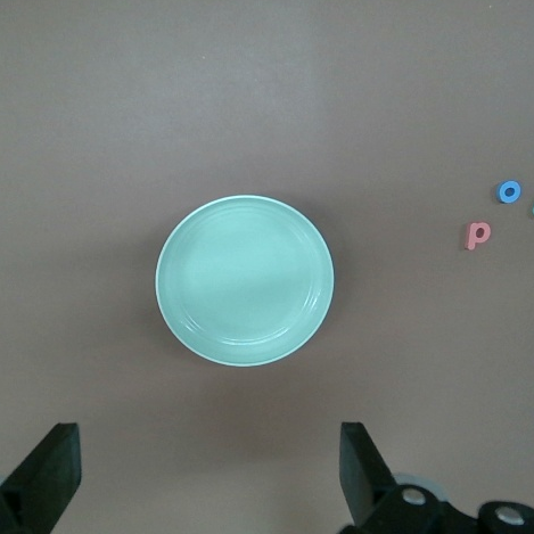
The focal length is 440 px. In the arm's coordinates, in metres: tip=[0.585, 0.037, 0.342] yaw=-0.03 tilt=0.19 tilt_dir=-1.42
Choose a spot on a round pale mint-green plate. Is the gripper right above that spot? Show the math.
Round pale mint-green plate: pixel (244, 280)
Spot straight below the gripper: (218, 236)
Error right in the image ≈ 0.028 m
Error up in the image ≈ -0.052 m
Image right, in the arm's axes = (cos(yaw), sin(yaw)) = (cos(-0.03), sin(-0.03)) = (1.000, -0.030)
Image up, in the arm's axes = (-sin(yaw), cos(yaw)) = (0.030, 1.000)
Move = error right × image right + error up × image up = 0.028 × (1.000, -0.030) + (-0.052) × (0.030, 1.000) = (0.026, -0.053) m
Goal = tip + move = (0.585, 0.037) + (0.026, -0.053) = (0.611, -0.016) m
Distance to move = √(0.026² + (-0.053)²) = 0.059 m
Lined up (within 0.02 m)? 0.059 ≥ 0.02, so no
